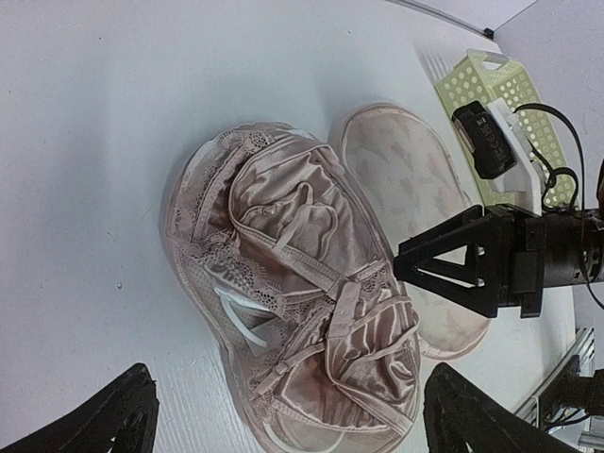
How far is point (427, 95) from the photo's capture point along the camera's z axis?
1.326 feet

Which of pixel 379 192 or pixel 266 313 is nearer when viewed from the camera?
pixel 266 313

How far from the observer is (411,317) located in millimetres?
262

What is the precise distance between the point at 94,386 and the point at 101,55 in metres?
0.30

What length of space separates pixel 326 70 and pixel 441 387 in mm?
343

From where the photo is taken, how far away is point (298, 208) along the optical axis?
0.785 ft

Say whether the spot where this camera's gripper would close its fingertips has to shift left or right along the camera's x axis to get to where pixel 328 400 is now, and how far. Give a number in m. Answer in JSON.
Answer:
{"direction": "right", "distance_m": 0.028}

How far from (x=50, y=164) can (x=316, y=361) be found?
0.27 m

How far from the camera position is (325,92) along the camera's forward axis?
0.33 meters

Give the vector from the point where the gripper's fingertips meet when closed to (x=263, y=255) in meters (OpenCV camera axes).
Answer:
(-0.021, -0.028, 0.138)

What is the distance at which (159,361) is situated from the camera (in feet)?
0.73

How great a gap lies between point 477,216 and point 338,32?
0.964 ft

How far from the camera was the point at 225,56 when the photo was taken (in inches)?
11.74

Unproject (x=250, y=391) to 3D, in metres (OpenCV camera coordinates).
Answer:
(-0.030, 0.117, 0.201)

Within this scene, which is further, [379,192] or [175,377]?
[379,192]

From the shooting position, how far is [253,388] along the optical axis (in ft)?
0.66

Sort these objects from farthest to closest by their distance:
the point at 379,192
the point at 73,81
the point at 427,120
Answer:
the point at 427,120
the point at 379,192
the point at 73,81

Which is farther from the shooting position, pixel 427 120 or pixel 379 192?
pixel 427 120

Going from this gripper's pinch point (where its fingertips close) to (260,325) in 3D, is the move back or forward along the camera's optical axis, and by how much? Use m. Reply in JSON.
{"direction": "forward", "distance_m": 0.128}

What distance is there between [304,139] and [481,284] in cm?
16.8

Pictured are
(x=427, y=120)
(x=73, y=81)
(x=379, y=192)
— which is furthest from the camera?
(x=427, y=120)

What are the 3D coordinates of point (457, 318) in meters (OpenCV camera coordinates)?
(0.196, 0.116, 0.342)

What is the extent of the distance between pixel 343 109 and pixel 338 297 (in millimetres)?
210

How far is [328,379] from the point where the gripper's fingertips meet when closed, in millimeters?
157

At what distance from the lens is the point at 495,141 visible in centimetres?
18.2

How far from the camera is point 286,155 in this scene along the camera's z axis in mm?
237

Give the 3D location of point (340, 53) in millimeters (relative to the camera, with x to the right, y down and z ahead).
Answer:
(57, -207, 358)
